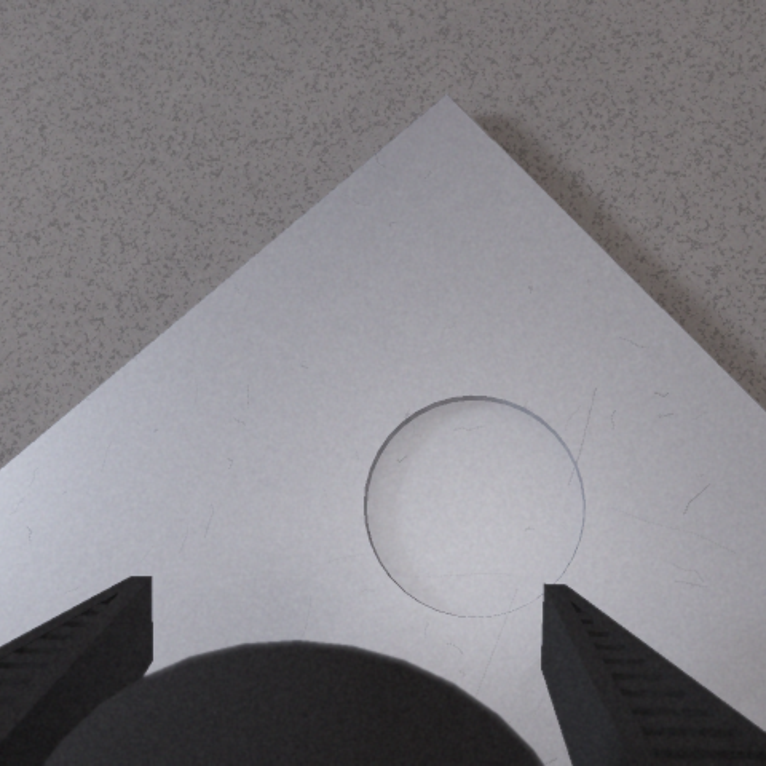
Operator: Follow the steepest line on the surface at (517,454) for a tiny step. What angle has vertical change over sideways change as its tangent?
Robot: 0°.
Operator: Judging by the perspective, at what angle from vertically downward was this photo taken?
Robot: 14°.
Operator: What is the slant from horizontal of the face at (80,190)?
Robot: 0°.
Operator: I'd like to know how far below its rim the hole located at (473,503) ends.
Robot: 0.2 inches.
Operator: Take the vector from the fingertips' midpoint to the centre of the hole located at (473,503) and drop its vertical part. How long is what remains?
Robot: 1.3 inches.
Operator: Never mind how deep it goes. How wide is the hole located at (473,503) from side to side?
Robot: 1.9 inches.
